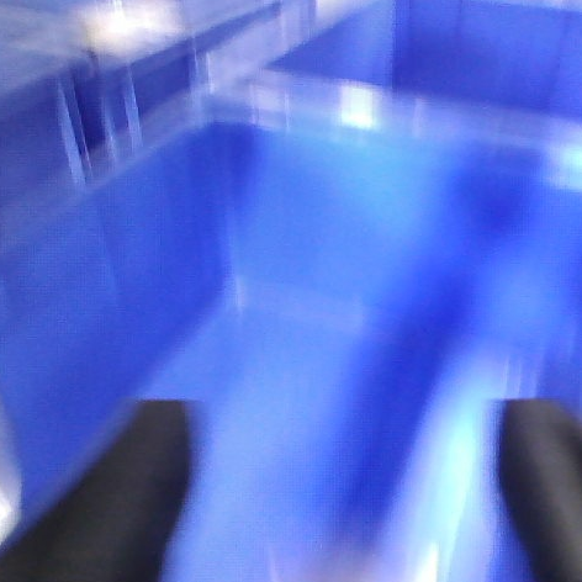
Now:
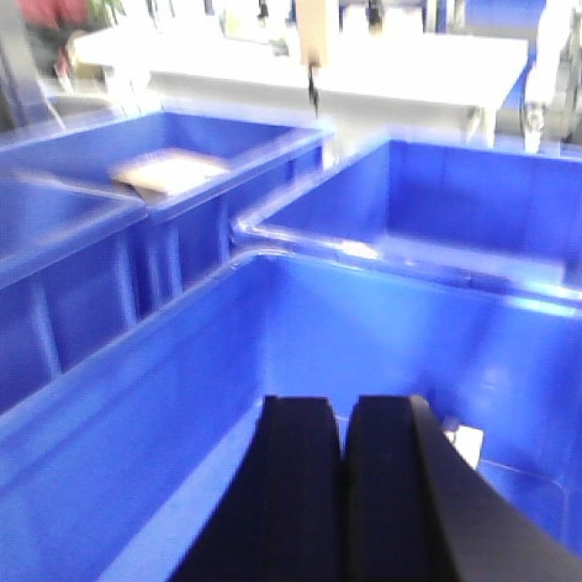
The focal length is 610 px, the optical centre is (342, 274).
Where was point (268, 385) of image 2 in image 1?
[253, 279]
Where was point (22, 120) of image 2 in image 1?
out of view
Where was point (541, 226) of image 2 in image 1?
[571, 90]
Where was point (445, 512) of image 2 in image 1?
on the gripper
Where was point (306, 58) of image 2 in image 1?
out of view
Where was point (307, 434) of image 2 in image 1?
on the gripper
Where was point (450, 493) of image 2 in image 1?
on the gripper
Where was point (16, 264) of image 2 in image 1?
out of view
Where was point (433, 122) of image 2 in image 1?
out of view
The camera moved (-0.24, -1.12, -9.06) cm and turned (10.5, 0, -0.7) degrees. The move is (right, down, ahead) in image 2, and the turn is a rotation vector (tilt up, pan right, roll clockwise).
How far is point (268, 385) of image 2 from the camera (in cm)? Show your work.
Match in image 1: (253, 279)
Lens distortion: small
Corrected for the turn = (253, 279) rotated by (-10.5, 0, 0.7) degrees = (251, 391)
Disparity in x = 251 - 268 = -17 px
Pixels from centre = 251 - 342 = -91 px
Depth = (focal length × move right - pixels from centre × move ahead) / disparity = (610 × (-0.24) - (-91) × (-9.06)) / (-17) = (-146.4 - 824.46) / (-17) = -970.86 / (-17) = 57.1 cm
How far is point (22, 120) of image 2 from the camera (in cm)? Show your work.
Match in image 1: out of view, so can't triangulate
Depth by eye ≈ 89.6 cm
